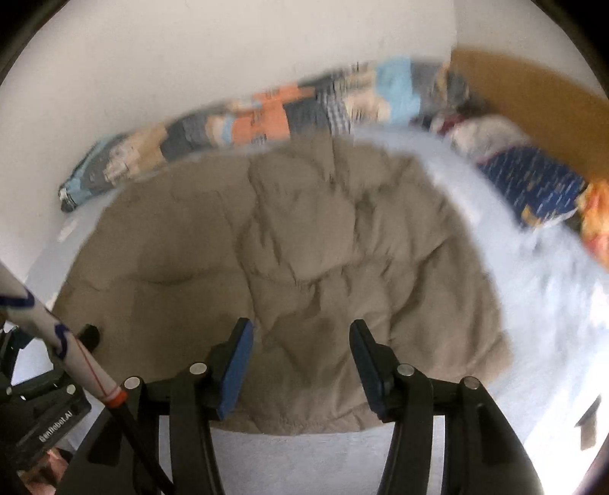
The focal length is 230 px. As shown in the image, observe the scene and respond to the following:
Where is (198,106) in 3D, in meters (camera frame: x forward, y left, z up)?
(0.921, 0.525, 0.792)

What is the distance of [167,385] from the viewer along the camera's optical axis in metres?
0.067

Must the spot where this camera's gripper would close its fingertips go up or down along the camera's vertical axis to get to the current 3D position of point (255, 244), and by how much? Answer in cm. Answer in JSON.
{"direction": "up", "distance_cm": 5.0}

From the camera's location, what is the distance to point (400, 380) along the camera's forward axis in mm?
68

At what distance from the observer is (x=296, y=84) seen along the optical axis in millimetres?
666

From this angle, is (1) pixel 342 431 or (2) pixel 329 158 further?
(2) pixel 329 158

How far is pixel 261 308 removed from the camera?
163mm

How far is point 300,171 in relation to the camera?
0.760 feet

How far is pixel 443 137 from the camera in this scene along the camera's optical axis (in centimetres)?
56.8

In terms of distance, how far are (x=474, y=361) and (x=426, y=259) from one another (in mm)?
95

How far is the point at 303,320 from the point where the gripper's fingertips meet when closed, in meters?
0.028

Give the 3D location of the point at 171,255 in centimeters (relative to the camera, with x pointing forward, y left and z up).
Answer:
(18.7, 11.6, 0.5)

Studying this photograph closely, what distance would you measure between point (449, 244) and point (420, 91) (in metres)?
0.655

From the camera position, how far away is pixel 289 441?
0.560 ft

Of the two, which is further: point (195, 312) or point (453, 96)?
point (453, 96)

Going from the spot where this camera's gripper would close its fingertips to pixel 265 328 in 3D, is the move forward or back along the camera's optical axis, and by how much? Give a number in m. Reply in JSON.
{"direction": "forward", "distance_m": 0.027}

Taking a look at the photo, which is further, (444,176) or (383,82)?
(383,82)

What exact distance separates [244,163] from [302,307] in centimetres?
18.9

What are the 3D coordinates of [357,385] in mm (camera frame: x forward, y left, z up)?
(134, -36, -80)

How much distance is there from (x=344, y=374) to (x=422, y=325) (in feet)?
0.216

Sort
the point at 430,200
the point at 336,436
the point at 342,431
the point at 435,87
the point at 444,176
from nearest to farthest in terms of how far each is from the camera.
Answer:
the point at 342,431 < the point at 336,436 < the point at 430,200 < the point at 444,176 < the point at 435,87

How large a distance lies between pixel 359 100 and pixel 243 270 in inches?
25.92

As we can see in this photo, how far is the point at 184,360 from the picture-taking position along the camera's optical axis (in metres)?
0.144

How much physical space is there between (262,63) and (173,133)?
0.585 metres

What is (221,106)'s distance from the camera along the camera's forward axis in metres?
0.654

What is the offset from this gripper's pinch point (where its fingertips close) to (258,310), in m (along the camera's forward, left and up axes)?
(0.033, 0.032, 0.001)

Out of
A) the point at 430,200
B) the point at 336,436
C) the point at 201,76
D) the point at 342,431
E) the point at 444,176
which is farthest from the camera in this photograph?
the point at 201,76
